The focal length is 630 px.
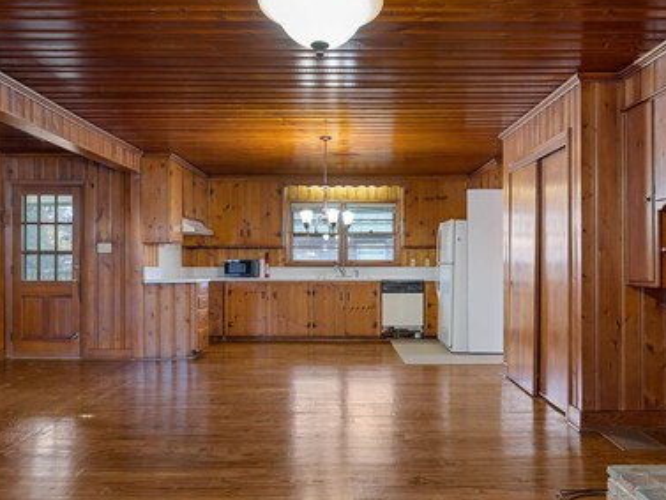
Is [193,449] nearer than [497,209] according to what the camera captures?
Yes

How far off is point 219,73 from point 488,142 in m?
3.41

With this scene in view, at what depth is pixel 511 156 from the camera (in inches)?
235

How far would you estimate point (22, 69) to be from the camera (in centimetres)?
416

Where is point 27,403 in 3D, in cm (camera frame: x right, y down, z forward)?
(-246, 124, 500)

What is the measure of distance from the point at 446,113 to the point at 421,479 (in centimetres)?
321

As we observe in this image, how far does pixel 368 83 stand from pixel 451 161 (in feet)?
12.2

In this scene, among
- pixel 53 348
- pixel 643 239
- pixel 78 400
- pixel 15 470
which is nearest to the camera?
pixel 15 470

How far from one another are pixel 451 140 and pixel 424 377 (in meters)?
2.45

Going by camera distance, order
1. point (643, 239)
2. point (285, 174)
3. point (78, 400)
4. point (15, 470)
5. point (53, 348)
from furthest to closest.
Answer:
point (285, 174) > point (53, 348) > point (78, 400) > point (643, 239) > point (15, 470)

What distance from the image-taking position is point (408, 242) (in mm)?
9114

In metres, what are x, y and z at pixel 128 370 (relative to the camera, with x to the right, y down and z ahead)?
(-2.17, 1.28, 6.61)

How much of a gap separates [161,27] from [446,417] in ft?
10.5

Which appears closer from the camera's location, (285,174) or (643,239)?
(643,239)

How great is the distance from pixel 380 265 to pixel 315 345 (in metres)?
1.55

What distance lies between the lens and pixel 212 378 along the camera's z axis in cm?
608

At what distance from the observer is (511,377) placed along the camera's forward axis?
19.1 ft

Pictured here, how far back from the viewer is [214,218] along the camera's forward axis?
9186 millimetres

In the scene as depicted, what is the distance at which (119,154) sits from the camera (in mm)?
6545

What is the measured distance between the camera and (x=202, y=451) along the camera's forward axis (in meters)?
3.76

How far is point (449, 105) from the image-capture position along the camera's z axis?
5.08 m

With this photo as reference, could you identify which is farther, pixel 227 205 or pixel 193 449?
pixel 227 205

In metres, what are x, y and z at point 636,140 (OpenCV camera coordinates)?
(2.00, -0.72, 4.13)
